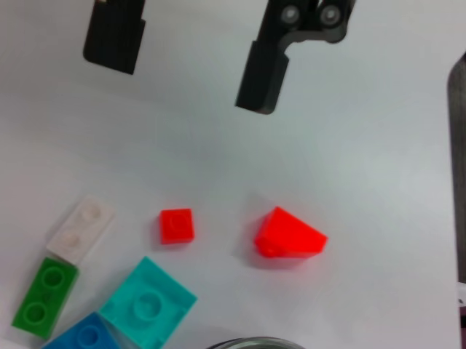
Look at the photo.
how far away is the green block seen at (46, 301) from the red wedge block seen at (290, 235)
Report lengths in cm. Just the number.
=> 11.9
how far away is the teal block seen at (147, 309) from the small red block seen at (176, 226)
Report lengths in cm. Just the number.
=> 4.1
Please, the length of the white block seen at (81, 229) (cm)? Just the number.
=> 3.1
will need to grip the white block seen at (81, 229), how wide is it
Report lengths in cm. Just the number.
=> 1.8
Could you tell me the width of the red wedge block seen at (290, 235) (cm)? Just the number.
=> 3.1
